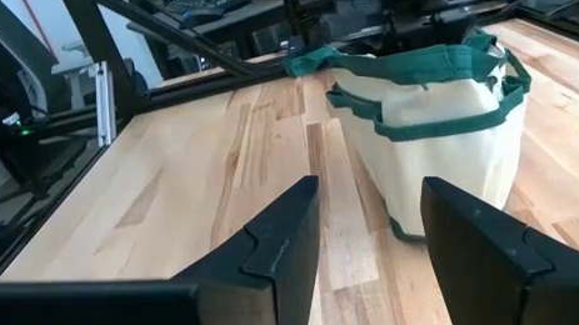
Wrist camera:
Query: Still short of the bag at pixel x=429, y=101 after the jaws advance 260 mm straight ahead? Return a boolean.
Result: false
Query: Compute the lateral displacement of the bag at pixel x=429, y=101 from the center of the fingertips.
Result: Probably 0.044 m to the right.
